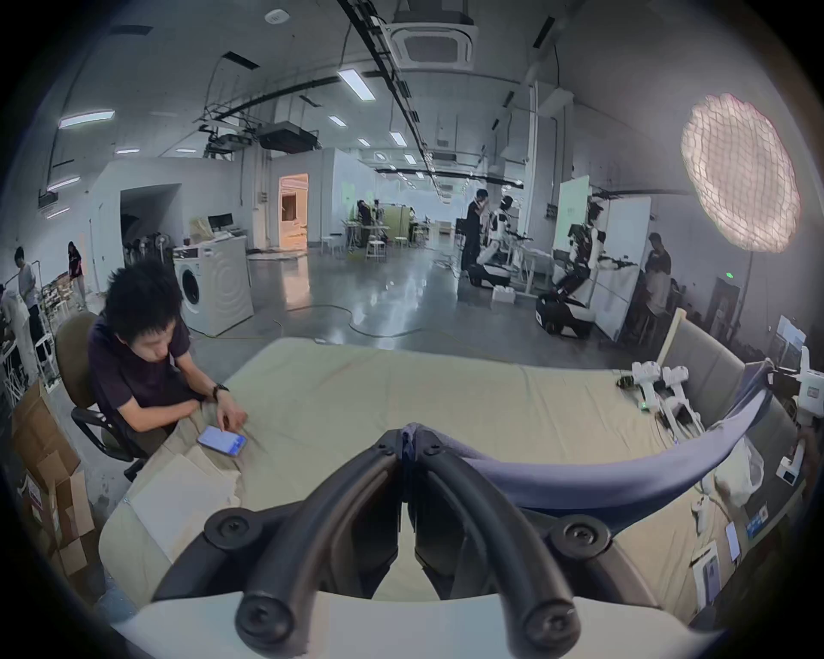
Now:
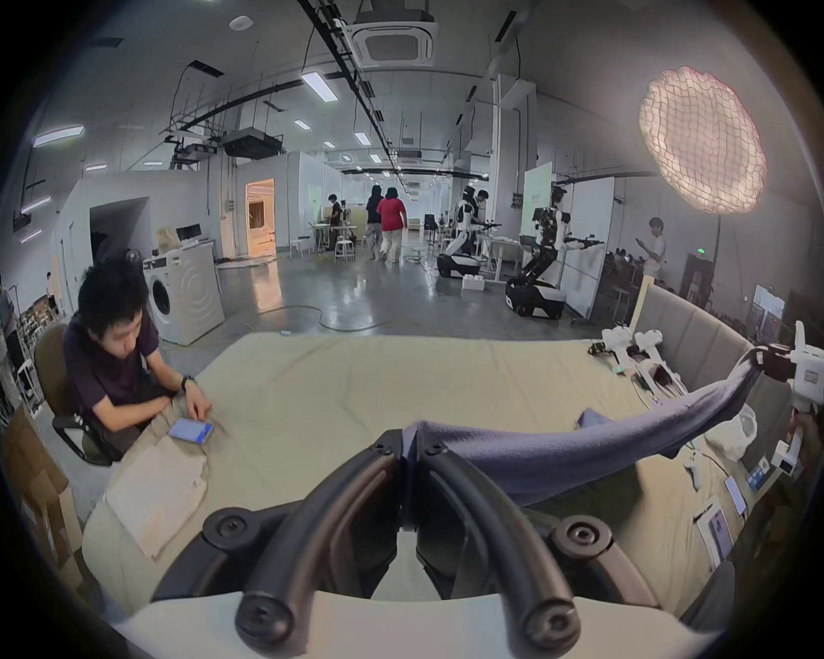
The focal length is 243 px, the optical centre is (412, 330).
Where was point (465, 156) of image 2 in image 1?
[499, 162]
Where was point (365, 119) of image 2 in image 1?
[402, 119]
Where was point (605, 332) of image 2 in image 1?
[635, 366]
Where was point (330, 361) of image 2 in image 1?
[366, 377]
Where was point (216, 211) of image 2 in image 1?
[249, 202]
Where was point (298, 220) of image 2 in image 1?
[331, 217]
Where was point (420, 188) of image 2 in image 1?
[453, 191]
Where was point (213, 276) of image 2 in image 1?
[244, 269]
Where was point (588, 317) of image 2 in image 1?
[616, 340]
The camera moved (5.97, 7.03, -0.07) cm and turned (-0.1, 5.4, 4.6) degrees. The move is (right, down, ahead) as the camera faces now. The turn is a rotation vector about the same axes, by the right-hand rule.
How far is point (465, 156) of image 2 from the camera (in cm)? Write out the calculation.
Match in image 1: (499, 162)
Lens distortion: too large to triangulate
Depth: about 560.6 cm
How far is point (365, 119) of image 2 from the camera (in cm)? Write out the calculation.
Match in image 1: (402, 119)
Lens distortion: too large to triangulate
Depth: about 474.8 cm
